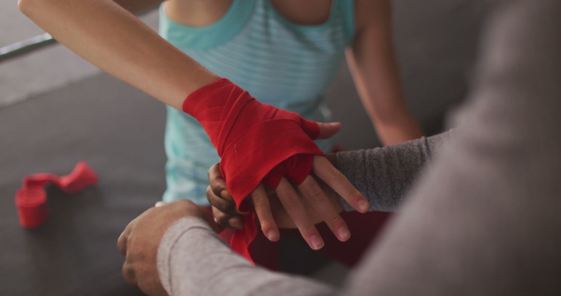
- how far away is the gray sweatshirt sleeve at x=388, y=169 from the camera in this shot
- Looks like 77.6 cm.
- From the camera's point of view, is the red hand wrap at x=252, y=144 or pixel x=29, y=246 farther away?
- Farther: pixel x=29, y=246
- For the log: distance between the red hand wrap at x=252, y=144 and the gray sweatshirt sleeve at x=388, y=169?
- roughly 14.8 cm
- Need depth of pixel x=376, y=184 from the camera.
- Its depth is about 77.5 cm.
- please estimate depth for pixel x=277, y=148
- Approximately 72.2 cm.
